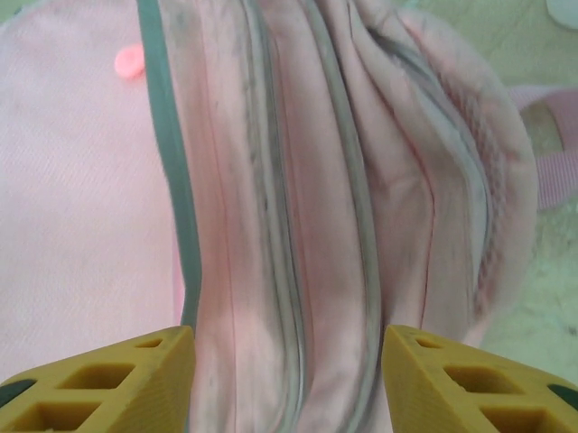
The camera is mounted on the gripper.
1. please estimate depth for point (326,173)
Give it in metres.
0.142 metres.
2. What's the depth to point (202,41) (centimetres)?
About 13.9 centimetres.
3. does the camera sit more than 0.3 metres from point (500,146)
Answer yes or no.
No
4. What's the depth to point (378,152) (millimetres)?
Around 147 millimetres.
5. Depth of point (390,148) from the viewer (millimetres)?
It's roughly 145 millimetres from the lens.
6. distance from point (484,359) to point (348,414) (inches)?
About 3.1 inches apart.
